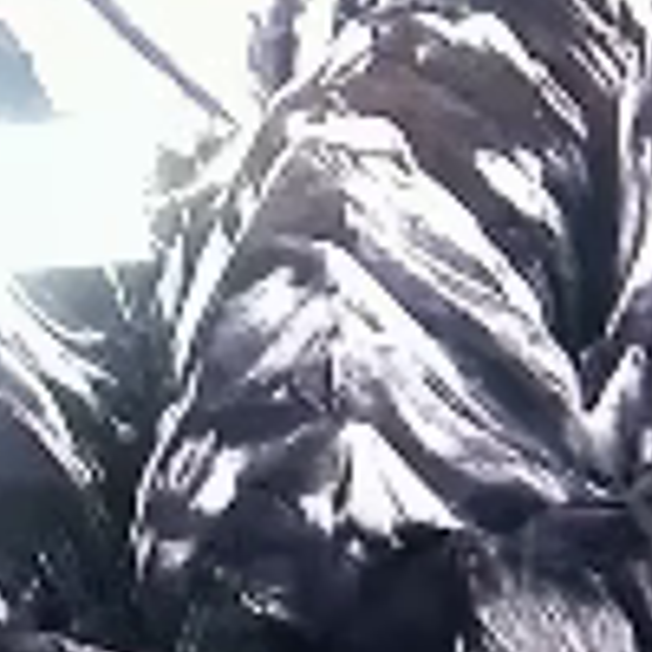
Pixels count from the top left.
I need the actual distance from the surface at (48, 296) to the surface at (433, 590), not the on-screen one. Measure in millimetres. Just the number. 99
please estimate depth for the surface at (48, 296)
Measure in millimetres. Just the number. 295
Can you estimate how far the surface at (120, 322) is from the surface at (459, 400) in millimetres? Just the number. 69
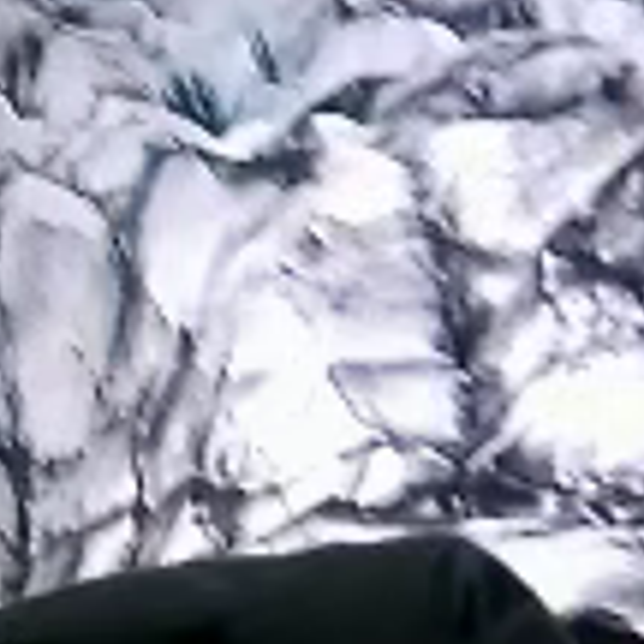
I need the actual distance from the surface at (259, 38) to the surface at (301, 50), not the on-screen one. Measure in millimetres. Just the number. 9
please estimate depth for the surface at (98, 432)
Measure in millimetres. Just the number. 256
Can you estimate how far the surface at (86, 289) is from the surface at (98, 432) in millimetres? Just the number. 28
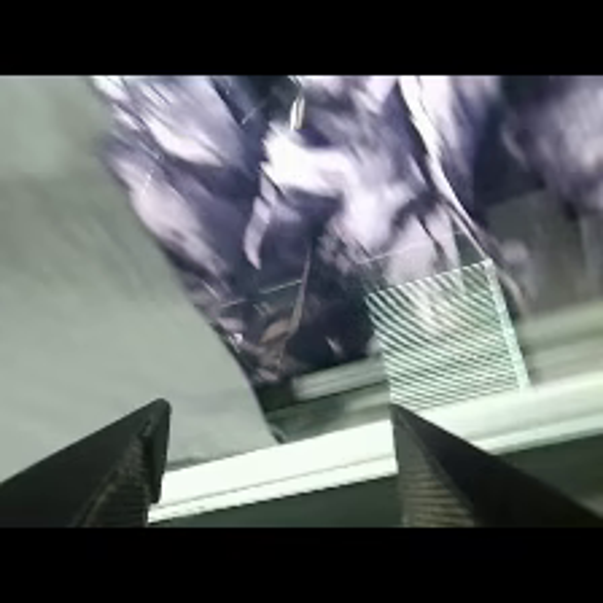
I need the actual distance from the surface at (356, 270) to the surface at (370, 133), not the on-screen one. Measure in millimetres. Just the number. 63
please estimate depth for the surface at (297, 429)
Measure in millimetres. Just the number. 346
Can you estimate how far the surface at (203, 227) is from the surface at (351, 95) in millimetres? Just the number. 79
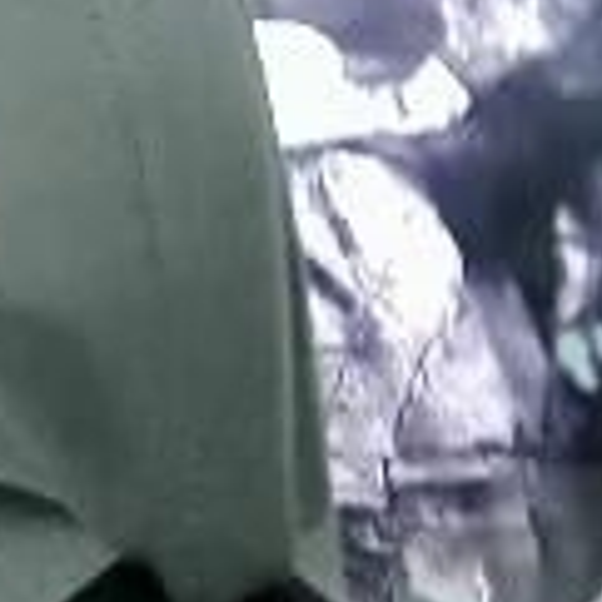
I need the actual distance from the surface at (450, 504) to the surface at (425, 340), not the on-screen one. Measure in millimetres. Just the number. 41
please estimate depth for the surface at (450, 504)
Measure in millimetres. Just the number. 249
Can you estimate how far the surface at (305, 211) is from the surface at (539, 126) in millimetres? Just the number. 44
